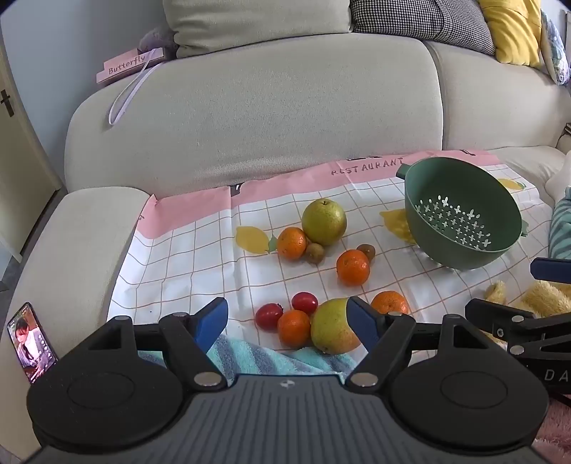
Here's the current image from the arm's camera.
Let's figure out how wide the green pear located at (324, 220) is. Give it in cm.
6.0
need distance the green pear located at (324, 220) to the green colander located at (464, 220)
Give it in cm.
26.0
